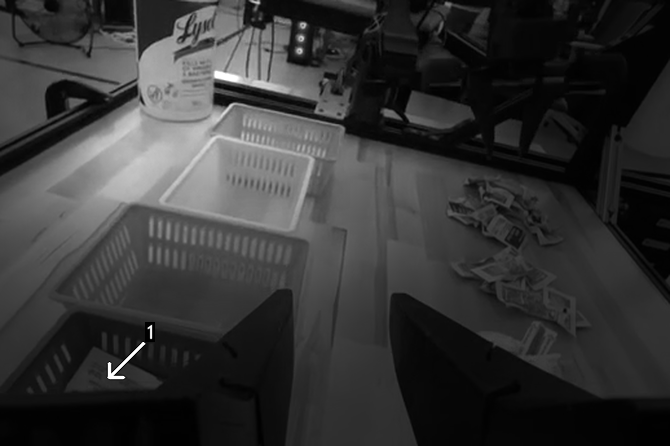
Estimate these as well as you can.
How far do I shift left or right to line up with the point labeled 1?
126 millimeters to the left
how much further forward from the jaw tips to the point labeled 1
approximately 102 millimeters
